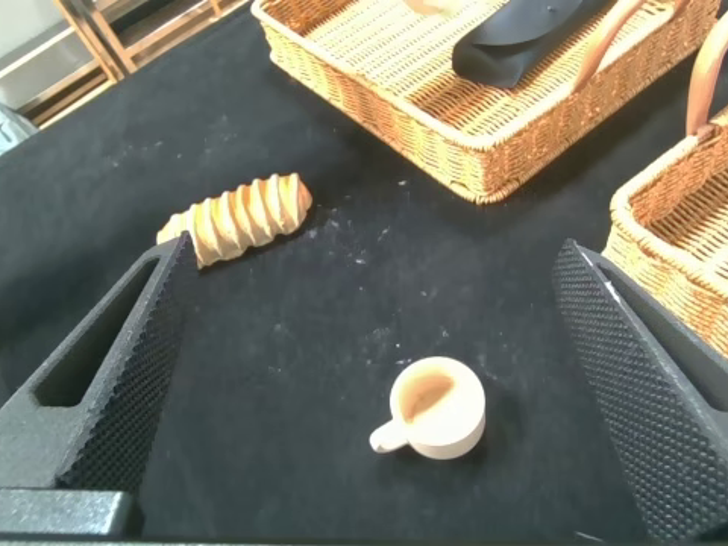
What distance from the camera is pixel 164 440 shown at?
36.3cm

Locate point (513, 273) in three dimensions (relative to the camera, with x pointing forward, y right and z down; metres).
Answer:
(0.378, 0.112, 0.001)

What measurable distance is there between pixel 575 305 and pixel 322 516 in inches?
9.96

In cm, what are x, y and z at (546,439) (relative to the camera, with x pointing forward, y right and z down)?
(30.6, 11.2, 10.2)

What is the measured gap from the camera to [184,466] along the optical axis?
13.69 inches

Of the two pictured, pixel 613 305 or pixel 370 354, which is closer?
pixel 613 305

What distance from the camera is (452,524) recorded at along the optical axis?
0.291 m

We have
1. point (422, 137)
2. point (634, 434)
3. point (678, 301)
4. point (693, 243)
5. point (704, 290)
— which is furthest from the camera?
point (422, 137)

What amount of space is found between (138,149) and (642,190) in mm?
538

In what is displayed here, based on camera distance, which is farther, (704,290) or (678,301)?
(678,301)

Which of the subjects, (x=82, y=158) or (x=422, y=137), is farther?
(x=82, y=158)

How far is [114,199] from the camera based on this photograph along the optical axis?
1.791 feet

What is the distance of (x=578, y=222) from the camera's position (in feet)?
1.282

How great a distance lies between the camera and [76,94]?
210.1 cm

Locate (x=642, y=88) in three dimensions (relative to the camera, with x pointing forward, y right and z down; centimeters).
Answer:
(45.0, 24.7, -16.4)

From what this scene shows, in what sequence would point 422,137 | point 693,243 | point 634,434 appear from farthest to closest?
point 422,137, point 693,243, point 634,434

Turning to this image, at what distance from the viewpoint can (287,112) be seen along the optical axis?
56.3 cm

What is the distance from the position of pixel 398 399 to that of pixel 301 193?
218 mm

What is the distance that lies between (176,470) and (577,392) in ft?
0.919

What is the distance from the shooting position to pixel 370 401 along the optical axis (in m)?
0.346

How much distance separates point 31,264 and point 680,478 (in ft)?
1.975

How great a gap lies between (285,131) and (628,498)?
17.87 inches

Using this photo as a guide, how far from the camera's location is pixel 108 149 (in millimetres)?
607
